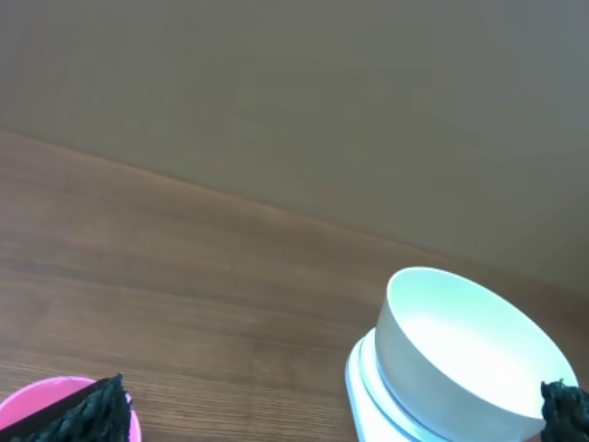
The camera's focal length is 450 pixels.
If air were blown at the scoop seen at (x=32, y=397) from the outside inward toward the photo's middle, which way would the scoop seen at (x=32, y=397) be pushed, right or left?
Right.
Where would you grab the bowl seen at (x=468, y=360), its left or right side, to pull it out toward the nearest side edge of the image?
Right.
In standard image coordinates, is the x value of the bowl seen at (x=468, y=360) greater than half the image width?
Yes.
